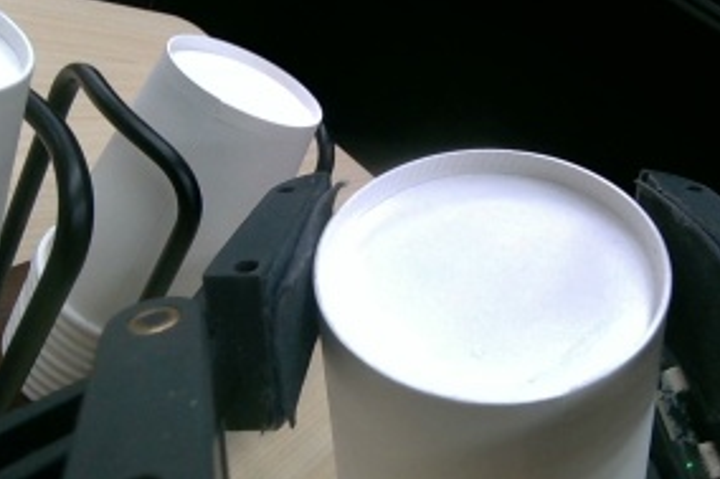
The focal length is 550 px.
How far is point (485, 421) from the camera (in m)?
0.068
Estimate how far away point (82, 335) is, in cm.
18.0
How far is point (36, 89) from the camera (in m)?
0.361
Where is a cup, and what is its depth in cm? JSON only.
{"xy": [495, 305], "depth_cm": 8.3}
